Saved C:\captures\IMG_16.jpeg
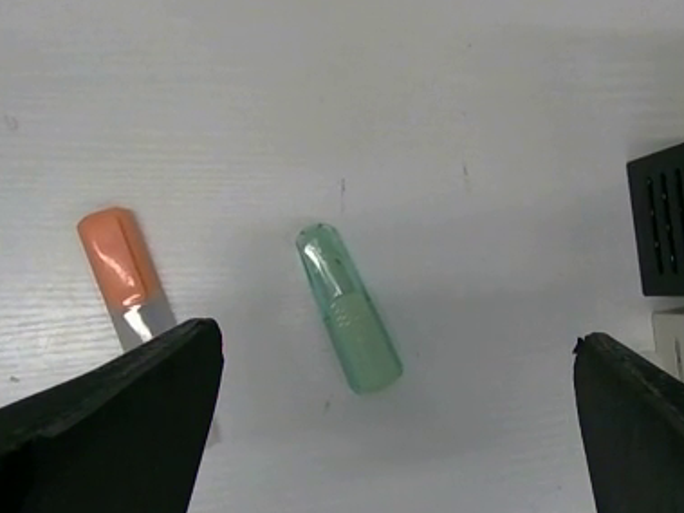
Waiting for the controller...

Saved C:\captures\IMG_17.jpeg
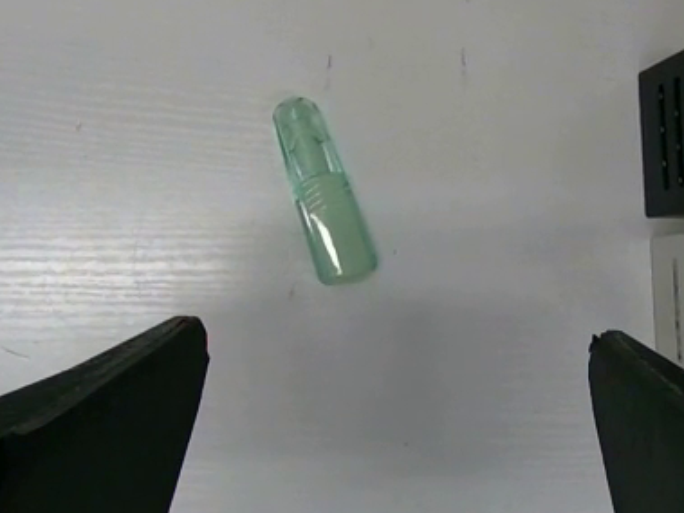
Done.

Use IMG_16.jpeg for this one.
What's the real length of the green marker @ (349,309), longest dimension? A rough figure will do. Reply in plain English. I'd put the green marker @ (349,309) at 9 centimetres.
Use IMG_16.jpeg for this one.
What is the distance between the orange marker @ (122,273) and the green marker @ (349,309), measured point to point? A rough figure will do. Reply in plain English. Somewhere around 10 centimetres.
